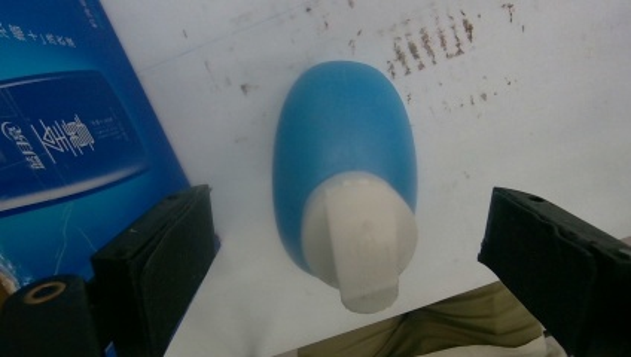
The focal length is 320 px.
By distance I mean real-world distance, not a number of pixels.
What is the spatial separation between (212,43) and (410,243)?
8.82 inches

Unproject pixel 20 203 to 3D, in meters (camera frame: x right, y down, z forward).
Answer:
(-0.114, 0.009, 0.123)

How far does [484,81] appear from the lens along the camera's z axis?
26.4 centimetres

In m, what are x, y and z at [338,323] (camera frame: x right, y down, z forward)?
(0.023, 0.147, 0.328)

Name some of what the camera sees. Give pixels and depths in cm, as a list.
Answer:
- bottle [343, 149]: 10.2 cm

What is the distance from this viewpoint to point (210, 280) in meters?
0.304

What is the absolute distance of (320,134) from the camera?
106 millimetres

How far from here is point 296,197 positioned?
0.333ft

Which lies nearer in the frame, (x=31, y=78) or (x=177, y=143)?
(x=31, y=78)

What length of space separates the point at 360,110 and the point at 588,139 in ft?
0.932

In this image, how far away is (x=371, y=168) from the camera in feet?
0.328

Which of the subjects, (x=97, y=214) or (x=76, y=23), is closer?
(x=97, y=214)

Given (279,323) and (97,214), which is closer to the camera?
(97,214)

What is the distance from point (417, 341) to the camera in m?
0.480

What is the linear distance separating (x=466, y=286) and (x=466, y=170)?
4.84 inches

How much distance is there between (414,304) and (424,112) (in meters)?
0.191

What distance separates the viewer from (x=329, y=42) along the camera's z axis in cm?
24.9

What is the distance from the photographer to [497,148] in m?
0.282
